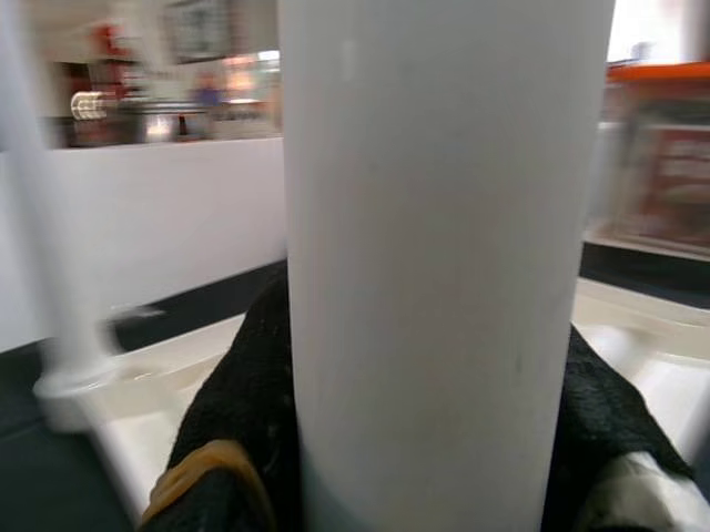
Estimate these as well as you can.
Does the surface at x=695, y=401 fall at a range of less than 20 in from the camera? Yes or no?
Yes

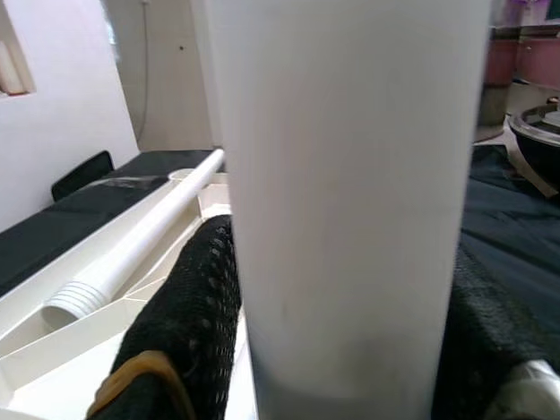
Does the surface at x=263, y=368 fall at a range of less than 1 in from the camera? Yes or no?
No

